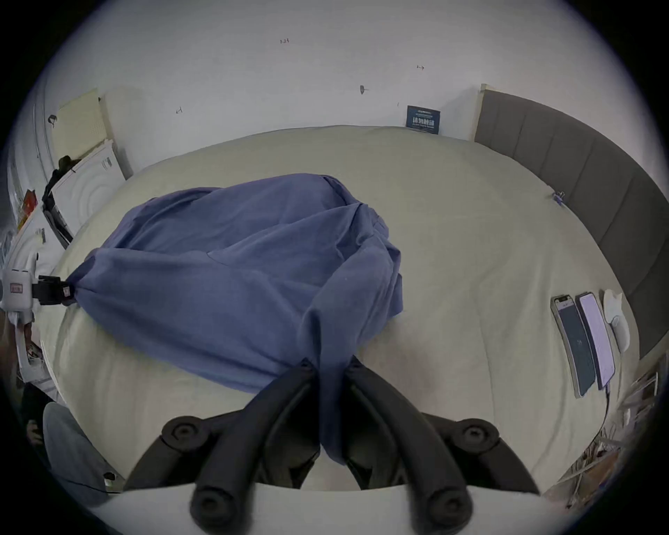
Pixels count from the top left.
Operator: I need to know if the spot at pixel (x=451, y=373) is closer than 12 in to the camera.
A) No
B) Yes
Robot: B
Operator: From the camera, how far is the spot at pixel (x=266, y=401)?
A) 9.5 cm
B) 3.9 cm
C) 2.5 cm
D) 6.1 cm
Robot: D
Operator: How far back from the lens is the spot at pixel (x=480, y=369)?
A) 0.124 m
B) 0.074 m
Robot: A
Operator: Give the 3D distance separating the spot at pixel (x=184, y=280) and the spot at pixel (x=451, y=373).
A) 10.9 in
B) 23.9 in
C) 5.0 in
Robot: A
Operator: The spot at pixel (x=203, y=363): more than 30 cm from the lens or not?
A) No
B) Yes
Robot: A
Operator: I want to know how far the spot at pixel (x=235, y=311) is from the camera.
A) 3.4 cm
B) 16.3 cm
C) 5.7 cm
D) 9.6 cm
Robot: B
